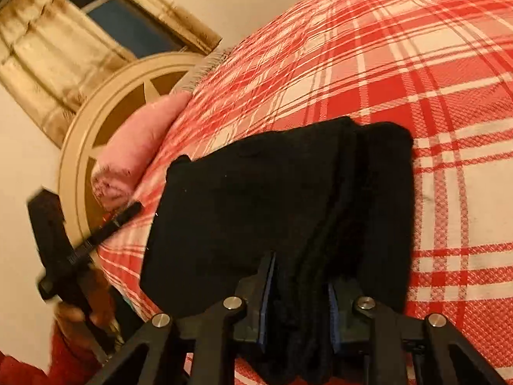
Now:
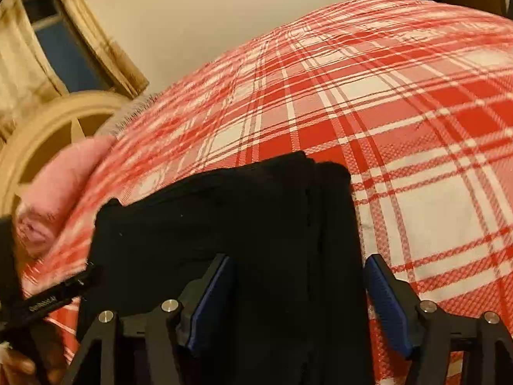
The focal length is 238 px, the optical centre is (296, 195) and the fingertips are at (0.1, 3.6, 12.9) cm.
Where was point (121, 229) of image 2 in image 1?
[186, 186]
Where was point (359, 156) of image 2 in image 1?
[429, 117]
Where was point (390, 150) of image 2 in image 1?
[461, 114]
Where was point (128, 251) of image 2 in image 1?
[191, 206]
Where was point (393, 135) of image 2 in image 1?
[466, 97]
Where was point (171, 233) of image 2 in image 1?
[230, 191]
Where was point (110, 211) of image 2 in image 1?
[179, 168]
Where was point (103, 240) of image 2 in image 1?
[171, 195]
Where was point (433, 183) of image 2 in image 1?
[504, 160]
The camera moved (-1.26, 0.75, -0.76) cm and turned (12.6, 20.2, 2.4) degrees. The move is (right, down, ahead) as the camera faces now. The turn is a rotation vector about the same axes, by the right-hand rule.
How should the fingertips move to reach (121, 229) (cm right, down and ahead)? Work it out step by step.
Match in image 1: (186, 186)
Lens distortion: too large to triangulate
Depth by eye: about 17.5 cm
Right of the camera: about -16.2 cm
Down from the camera: about 3.1 cm
From the fingertips = (right, down, depth) - fingertips = (-16.2, 3.1, 17.5) - (0.1, 3.6, 12.9) = (-16.3, -0.5, 4.6) cm
Between the fingers? no
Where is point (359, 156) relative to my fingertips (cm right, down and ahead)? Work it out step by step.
Match in image 1: (429, 117)
Lens distortion: too large to triangulate
Depth by eye: about 15.7 cm
Right of the camera: about 4.3 cm
Down from the camera: about -2.7 cm
From the fingertips = (right, down, depth) - fingertips = (4.3, -2.7, 15.7) - (0.1, 3.6, 12.9) = (4.2, -6.3, 2.8) cm
Between the fingers? no
